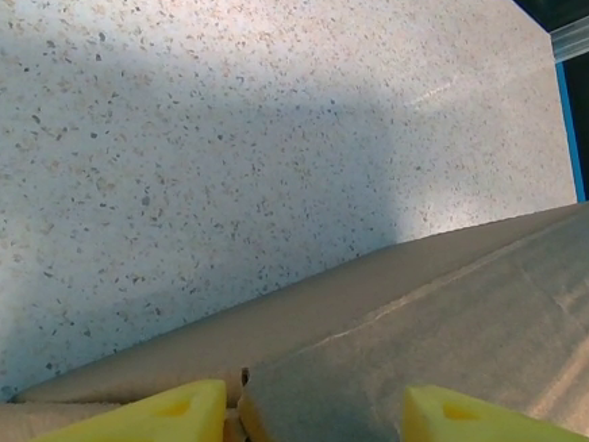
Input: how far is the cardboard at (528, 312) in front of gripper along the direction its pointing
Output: The cardboard at (528, 312): 68 millimeters.
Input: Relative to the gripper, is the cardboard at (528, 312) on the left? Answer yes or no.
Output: No
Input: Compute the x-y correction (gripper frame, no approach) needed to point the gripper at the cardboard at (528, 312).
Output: You'd move 67 millimeters right and 29 millimeters down.
